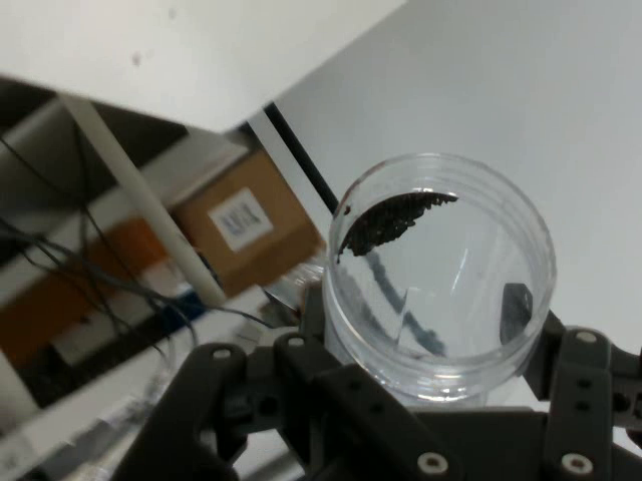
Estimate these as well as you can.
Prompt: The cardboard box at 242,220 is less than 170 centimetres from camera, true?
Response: yep

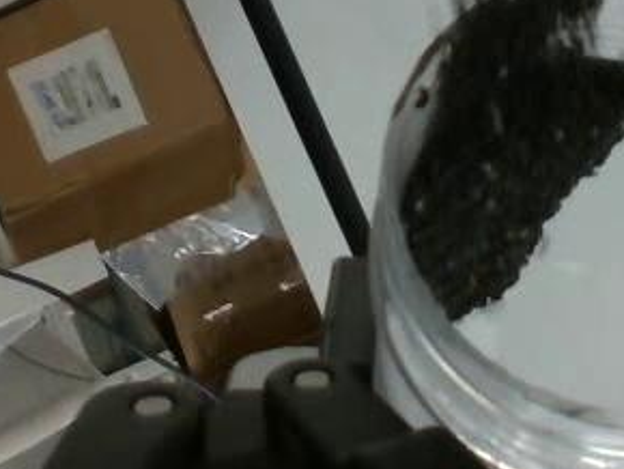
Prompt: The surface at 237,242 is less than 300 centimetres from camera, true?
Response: yep

